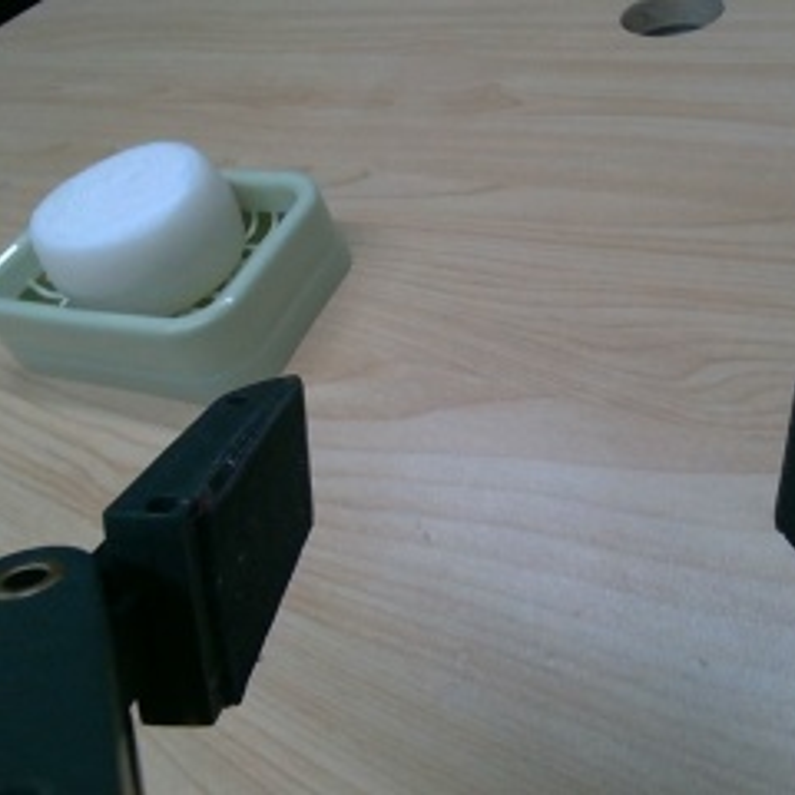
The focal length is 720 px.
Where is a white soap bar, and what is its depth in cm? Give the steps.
Location: (137, 223)
Edges: (53, 280), (231, 191)
Span in pixels = sqrt((231 - 53)**2 + (280 - 191)**2) = 199 px
Physical span ~ 6.3 cm
Distance from the camera = focal length * physical span / span in pixels = 720 * 6.3 / 199 = 22.8 cm
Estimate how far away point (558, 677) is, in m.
0.162
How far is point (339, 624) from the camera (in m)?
0.181
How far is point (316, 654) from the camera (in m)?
0.177
